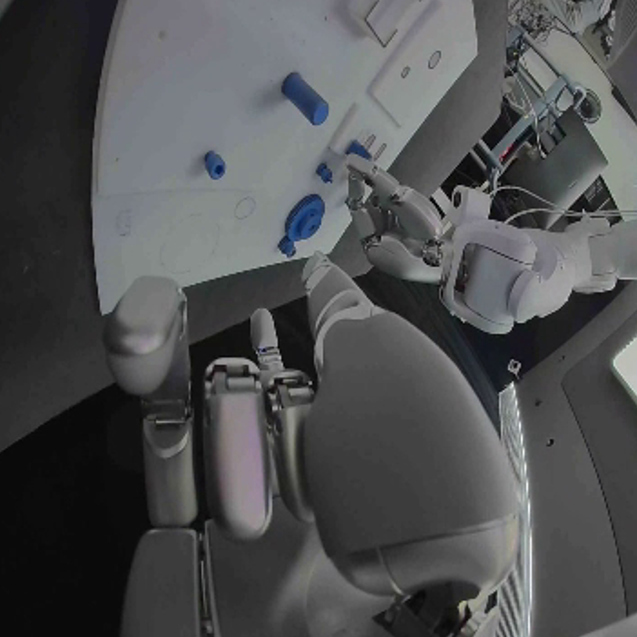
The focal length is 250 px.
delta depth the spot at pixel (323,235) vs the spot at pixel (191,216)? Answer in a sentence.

Along the optical axis, the spot at pixel (323,235) is offset behind the spot at pixel (191,216) by 8.6 inches.

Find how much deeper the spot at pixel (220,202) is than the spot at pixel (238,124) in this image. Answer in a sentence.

The additional distance from the camera to the spot at pixel (220,202), beyond the spot at pixel (238,124), is 2.2 inches.

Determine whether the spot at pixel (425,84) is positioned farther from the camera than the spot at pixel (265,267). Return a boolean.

false

